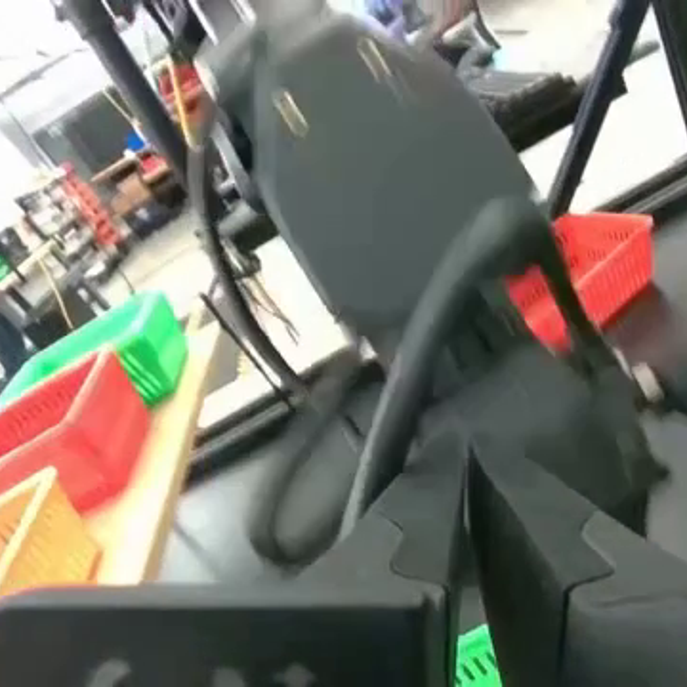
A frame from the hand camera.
Q1. Relative to the photo, should the orange basket at pixel [18, 546] be pushed down or up so it arrives at the red basket at pixel [73, 426]?
A1. up

Q2. Which lateral side of the red basket at pixel [73, 426], as seen in the photo, are the fingertips on?
A2. right

Q3. Is the gripper on the left-hand side of the orange basket at pixel [18, 546]?
A3. Nope.

